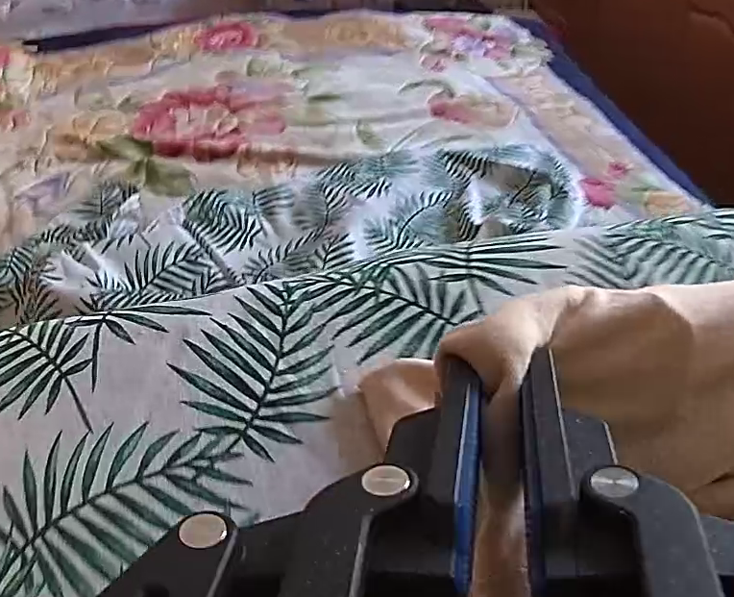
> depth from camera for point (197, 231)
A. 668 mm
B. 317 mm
A.
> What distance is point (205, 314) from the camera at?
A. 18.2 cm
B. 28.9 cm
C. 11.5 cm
B.
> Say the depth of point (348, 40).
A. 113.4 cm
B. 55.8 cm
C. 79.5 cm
A.
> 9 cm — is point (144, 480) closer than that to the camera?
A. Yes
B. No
B.
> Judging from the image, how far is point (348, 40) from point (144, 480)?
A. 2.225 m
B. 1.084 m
B.
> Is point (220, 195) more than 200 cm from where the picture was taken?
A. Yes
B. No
B.
